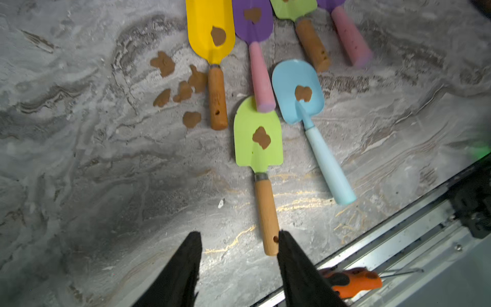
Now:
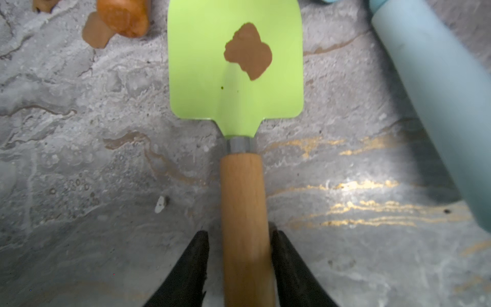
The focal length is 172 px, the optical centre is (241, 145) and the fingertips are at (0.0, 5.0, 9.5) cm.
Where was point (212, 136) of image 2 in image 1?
[245, 172]
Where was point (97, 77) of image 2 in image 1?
[188, 141]
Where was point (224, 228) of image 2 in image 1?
[258, 214]
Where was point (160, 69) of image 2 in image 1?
[221, 141]
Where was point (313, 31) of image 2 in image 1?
[285, 132]
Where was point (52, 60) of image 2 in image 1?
[161, 131]
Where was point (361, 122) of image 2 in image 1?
[303, 168]
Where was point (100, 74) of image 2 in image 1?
[190, 140]
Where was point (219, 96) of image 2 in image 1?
[251, 156]
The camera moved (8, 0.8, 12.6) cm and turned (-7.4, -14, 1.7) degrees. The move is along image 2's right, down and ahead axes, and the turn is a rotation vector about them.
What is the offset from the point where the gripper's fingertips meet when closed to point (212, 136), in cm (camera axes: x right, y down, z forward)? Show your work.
In image 1: (245, 172)
Lens distortion: small
With the camera's turn undone = (245, 172) rotated by (7.4, 14, -1.7) degrees = (288, 149)
Shift in x = 288 - 212 = 76 px
Pixels from centre = 288 - 241 = 47 px
Depth = (focal length × move right - pixels from centre × move ahead) / shift = (172 × 8 - 47 × 12.6) / 76 = (1376 - 592.2) / 76 = 783.8 / 76 = 10.3 cm
Right of the camera = (x - centre x) × depth / focal length = (212 - 241) × 10.3 / 172 = -1.7 cm
Down from the camera = (y - centre y) × depth / focal length = (136 - 145) × 10.3 / 172 = -0.5 cm
Offset = (right, down, depth) - fingertips = (-1.7, -0.5, 10.3) - (0.0, 5.0, 9.5) = (-1.7, -5.5, 0.8) cm
If I closed now, would that point be between the fingertips? no
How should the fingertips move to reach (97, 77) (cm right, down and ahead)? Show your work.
In image 1: (188, 141)
Lens distortion: small
With the camera's turn undone = (188, 141) rotated by (7.4, 14, -1.7) degrees = (231, 120)
Shift in x = 231 - 97 = 134 px
Pixels from centre = 231 - 241 = -10 px
Depth = (focal length × move right - pixels from centre × move ahead) / shift = (172 × 8 - (-10) × 12.6) / 134 = (1376 - (-126)) / 134 = 1502 / 134 = 11.2 cm
Right of the camera ≈ -9.5 cm
Down from the camera ≈ -4.2 cm
Offset = (right, down, depth) - fingertips = (-9.5, -4.2, 11.2) - (0.0, 5.0, 9.5) = (-9.5, -9.2, 1.7) cm
If I closed now, would that point be between the fingertips? no
